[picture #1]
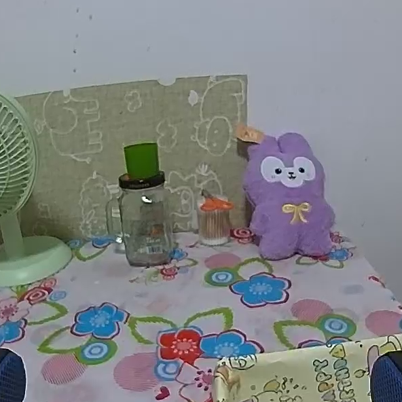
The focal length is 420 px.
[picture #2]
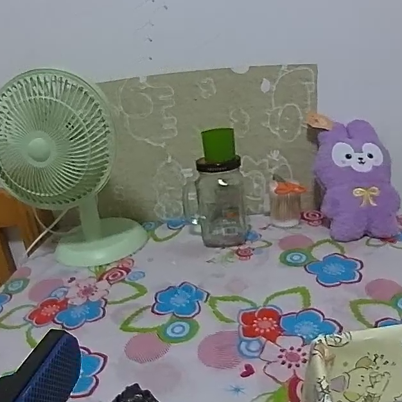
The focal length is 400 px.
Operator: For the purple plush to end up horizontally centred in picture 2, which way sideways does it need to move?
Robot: Left.
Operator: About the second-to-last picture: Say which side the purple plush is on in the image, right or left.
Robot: Right.
